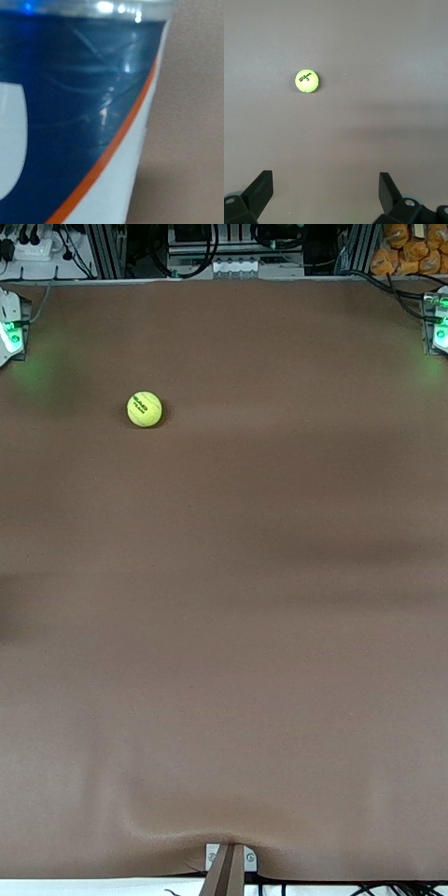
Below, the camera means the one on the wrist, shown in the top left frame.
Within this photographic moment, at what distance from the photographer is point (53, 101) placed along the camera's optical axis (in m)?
0.09

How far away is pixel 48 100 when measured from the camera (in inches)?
3.42

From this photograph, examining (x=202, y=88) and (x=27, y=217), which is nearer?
(x=27, y=217)

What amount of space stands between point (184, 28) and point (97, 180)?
75mm

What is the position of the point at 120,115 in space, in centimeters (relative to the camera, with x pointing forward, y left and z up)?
(10.2, -0.2, -0.1)

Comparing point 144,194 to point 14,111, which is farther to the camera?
point 144,194

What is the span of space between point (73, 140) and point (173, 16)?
0.07 metres

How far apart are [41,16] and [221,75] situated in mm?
95

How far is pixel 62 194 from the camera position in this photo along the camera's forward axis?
95mm

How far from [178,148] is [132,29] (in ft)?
0.26

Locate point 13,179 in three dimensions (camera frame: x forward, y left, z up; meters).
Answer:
(0.088, 0.027, -0.018)

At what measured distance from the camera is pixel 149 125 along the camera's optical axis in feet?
0.51

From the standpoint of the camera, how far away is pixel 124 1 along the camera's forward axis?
93 mm

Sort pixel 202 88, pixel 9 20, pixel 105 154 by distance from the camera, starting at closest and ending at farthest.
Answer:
1. pixel 9 20
2. pixel 105 154
3. pixel 202 88

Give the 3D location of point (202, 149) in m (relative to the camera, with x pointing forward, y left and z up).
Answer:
(0.164, -0.041, -0.017)

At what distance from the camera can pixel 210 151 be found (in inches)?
6.51

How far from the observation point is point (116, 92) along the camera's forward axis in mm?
99

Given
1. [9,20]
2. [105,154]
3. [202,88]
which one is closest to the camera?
[9,20]

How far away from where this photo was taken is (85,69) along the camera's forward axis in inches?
3.55

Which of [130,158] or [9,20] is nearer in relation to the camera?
[9,20]

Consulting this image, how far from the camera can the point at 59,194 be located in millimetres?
95

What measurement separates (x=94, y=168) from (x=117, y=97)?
0.072ft

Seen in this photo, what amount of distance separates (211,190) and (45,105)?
115 millimetres
